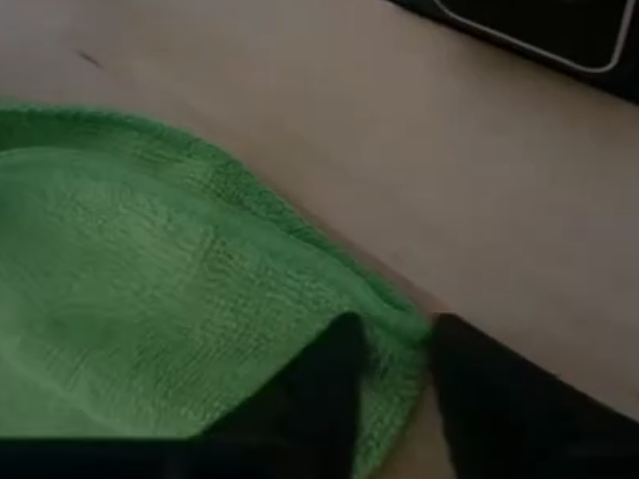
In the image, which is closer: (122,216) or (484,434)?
(484,434)

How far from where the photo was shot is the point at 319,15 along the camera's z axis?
136mm

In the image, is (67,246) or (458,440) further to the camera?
(67,246)

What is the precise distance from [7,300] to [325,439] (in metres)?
0.122

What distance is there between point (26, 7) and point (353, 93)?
0.444 ft

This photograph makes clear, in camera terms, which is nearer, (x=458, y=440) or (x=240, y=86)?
(x=458, y=440)

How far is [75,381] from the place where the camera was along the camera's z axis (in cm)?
13.3

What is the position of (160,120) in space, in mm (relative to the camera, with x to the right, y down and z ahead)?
(-44, -33, 150)

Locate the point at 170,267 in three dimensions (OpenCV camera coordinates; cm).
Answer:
(-3.6, 0.7, 12.9)

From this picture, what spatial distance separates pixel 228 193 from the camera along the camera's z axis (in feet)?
0.420

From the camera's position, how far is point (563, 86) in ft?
0.345

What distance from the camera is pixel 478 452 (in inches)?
3.05

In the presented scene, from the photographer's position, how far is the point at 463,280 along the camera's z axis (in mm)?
104

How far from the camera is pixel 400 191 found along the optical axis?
11.5cm

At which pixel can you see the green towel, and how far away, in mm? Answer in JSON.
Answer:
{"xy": [80, 280], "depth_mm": 141}

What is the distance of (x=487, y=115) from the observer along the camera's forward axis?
111 mm

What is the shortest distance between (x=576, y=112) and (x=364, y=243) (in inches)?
2.02

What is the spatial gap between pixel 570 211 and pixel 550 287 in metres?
0.015
